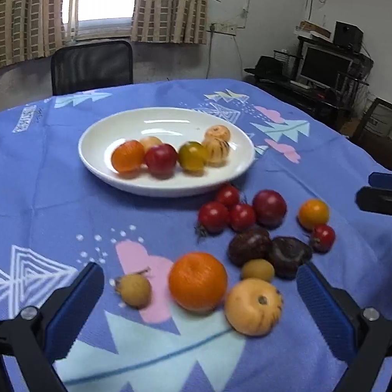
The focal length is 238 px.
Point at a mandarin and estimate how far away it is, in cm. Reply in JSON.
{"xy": [197, 281], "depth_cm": 16.0}
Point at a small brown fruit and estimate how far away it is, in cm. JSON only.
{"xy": [134, 290], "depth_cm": 16.2}
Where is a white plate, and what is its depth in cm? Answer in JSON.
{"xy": [106, 131], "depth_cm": 35.3}
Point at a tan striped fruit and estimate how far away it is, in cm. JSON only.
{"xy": [253, 306], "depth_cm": 15.2}
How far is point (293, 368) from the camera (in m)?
0.132
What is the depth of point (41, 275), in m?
0.172
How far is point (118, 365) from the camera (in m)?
0.127
